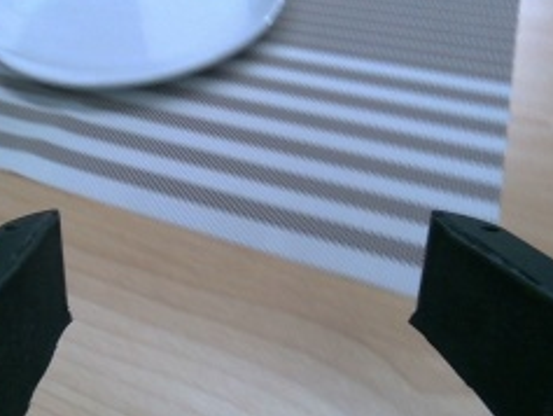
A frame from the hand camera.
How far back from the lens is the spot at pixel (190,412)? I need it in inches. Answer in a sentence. The distance from the camera to the spot at pixel (190,412) is 6.9 in.
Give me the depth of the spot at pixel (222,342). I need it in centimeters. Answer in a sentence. The spot at pixel (222,342) sits 19.2 cm from the camera.
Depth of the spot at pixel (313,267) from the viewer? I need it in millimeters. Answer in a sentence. The spot at pixel (313,267) sits 215 mm from the camera.
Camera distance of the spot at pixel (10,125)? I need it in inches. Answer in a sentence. The estimated depth of the spot at pixel (10,125) from the camera is 10.6 in.
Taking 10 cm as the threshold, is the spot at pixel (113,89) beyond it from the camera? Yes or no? Yes.
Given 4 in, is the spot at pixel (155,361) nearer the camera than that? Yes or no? No.
